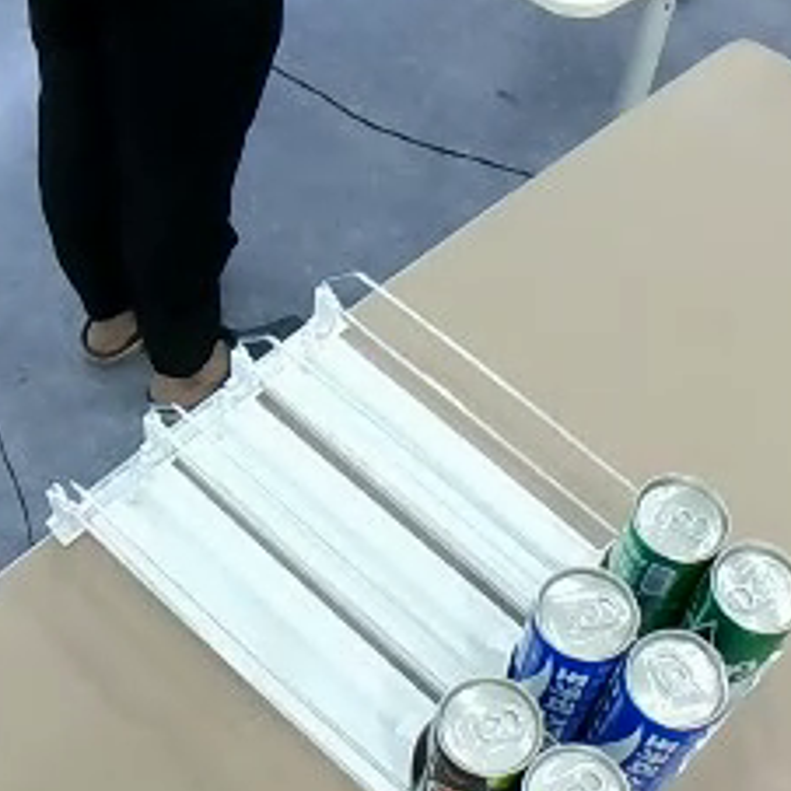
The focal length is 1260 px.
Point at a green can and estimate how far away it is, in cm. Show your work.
Location: (680, 523)
Edge pixels: (623, 531), (700, 572)
Apparent span = sqrt((700 - 623)**2 + (572 - 531)**2) = 87 px
Actual span ~ 4.4 cm
Distance = focal length * actual span / apparent span = 1260 * 4.4 / 87 = 63.7 cm
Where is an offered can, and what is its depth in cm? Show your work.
Location: (579, 635)
Edge pixels: (529, 627), (611, 674)
Apparent span = sqrt((611 - 529)**2 + (674 - 627)**2) = 95 px
Actual span ~ 4.6 cm
Distance = focal length * actual span / apparent span = 1260 * 4.6 / 95 = 61.0 cm
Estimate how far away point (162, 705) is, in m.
0.714
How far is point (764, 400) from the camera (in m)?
0.849
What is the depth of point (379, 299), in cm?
86.2
